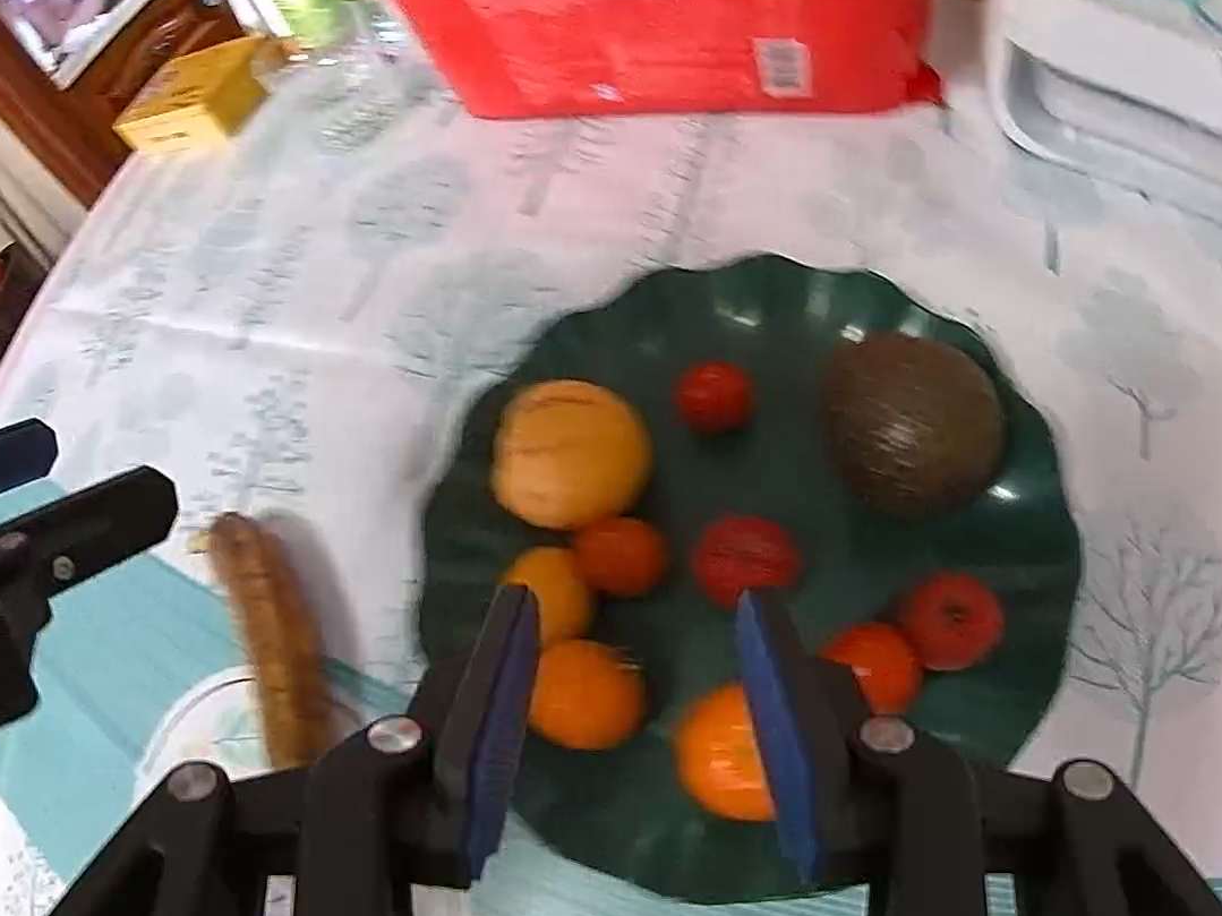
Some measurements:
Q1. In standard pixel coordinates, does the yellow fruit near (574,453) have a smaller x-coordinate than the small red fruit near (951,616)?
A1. yes

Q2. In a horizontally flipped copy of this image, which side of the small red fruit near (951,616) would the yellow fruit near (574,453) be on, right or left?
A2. right

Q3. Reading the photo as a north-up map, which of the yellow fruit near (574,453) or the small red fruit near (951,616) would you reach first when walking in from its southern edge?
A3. the small red fruit

